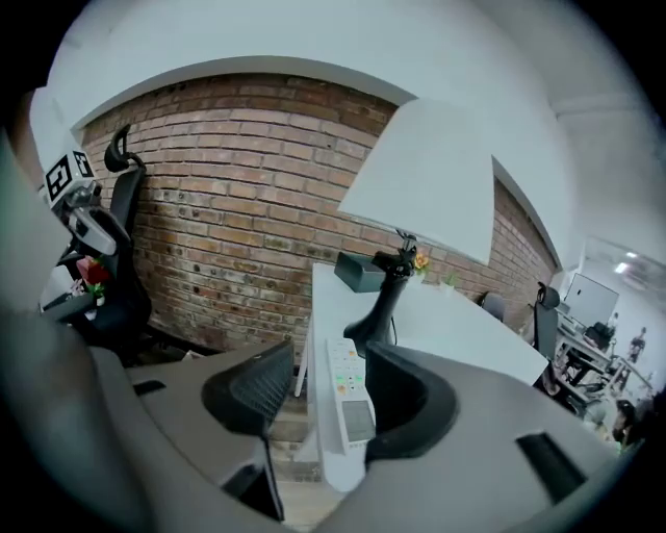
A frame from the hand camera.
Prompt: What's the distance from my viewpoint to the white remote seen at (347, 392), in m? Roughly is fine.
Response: 0.16 metres

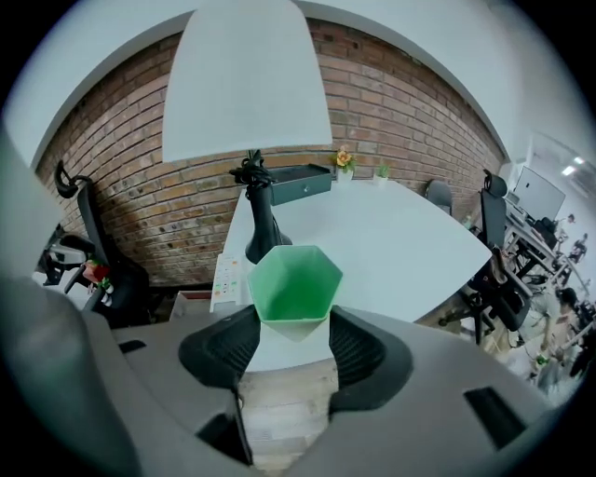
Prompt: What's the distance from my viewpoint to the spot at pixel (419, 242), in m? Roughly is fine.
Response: 0.30 metres

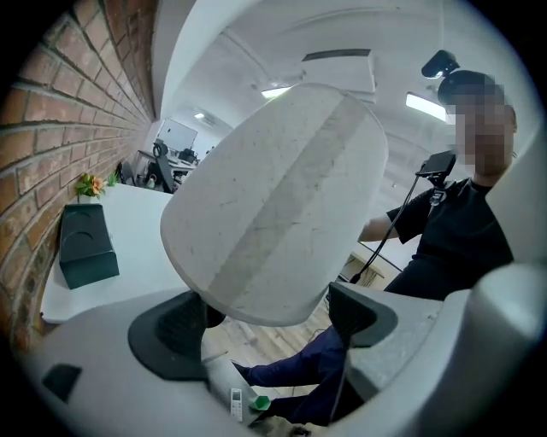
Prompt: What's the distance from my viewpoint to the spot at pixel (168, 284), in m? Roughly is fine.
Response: 0.28 metres

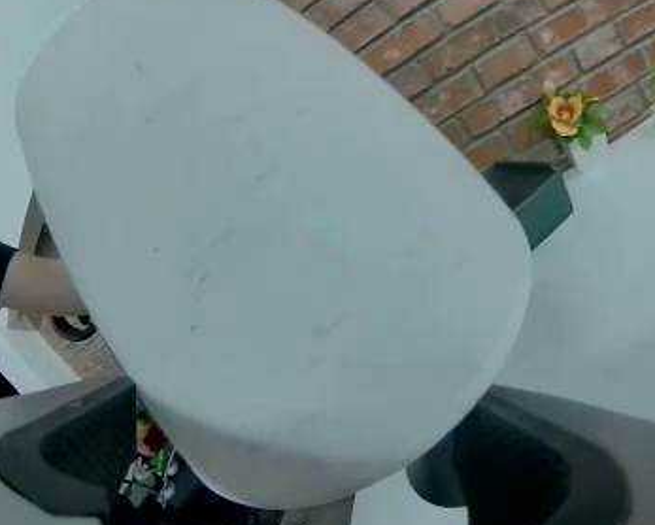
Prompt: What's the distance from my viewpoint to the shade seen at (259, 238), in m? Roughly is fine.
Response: 0.06 metres

